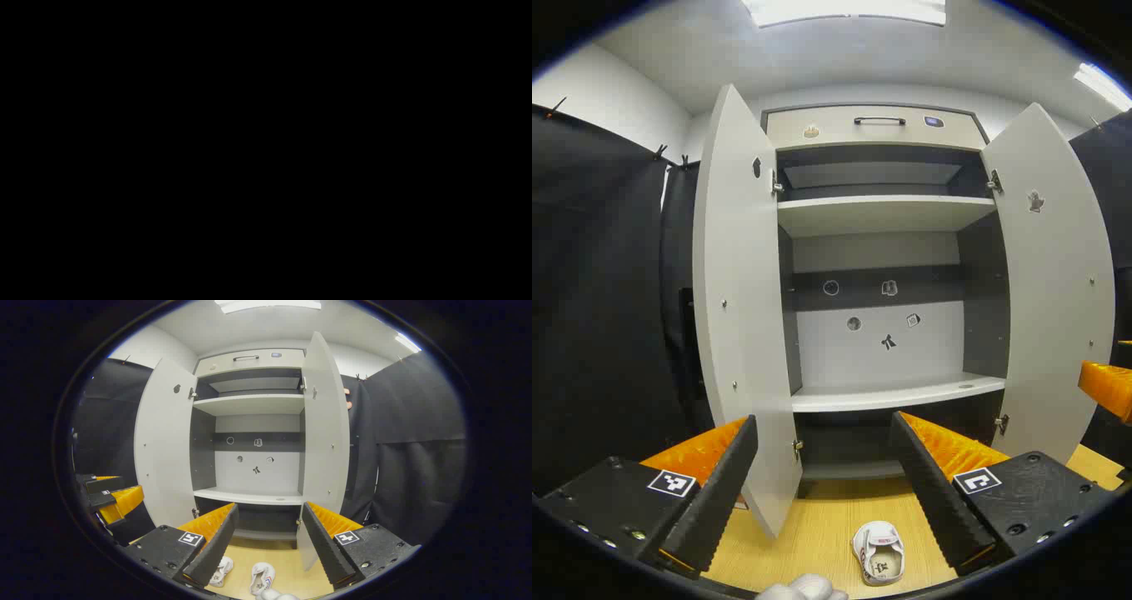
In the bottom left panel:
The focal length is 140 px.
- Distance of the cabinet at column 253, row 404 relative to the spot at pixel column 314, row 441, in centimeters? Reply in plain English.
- The straight-line distance between the spot at pixel column 314, row 441 and the cabinet at column 253, row 404 is 34.0 centimeters.
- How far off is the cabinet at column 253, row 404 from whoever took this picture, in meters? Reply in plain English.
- Measured from the camera, the cabinet at column 253, row 404 is 0.555 meters away.
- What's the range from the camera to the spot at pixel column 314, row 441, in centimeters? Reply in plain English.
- From the viewpoint of this photo, the spot at pixel column 314, row 441 is 36.3 centimeters away.
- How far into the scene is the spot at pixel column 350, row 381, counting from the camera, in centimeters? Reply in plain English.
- The spot at pixel column 350, row 381 is at a depth of 87.9 centimeters.
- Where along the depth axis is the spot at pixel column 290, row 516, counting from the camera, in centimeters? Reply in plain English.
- The depth of the spot at pixel column 290, row 516 is 66.2 centimeters.
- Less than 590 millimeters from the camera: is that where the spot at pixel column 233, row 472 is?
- no
